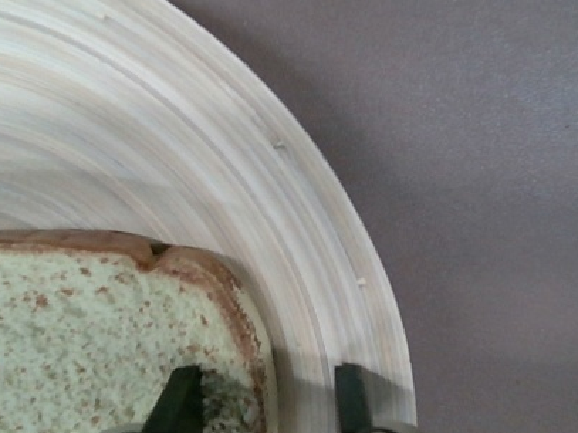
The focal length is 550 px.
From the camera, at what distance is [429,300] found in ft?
0.611

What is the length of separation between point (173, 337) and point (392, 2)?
0.402 feet

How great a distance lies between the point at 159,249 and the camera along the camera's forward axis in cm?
16.6

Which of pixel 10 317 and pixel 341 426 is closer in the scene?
pixel 341 426

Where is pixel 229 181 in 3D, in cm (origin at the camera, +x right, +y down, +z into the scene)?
(-1.7, -1.0, 15.4)

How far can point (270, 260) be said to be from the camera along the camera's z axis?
158 mm

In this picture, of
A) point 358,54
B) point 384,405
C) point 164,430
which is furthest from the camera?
point 358,54

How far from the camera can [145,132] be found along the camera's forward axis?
15.5 cm

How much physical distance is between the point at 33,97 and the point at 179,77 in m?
0.046

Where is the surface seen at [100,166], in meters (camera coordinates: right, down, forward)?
(-0.056, -0.015, 0.164)

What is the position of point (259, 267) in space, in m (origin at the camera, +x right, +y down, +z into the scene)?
(-0.009, 0.015, 0.160)

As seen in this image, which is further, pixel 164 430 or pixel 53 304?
pixel 53 304

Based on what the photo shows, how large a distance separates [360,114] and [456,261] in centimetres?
5.9

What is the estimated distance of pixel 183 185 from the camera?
0.158 m

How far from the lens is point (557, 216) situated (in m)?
0.179

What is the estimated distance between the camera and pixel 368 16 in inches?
6.82

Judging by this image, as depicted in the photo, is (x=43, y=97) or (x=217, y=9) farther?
(x=217, y=9)

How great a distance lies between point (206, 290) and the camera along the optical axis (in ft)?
0.504

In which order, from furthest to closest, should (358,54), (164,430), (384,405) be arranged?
(358,54)
(384,405)
(164,430)

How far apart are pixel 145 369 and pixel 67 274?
3.5 centimetres

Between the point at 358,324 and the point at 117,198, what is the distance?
8.0 centimetres

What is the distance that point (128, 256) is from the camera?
15.4cm

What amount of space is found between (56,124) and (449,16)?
0.125m
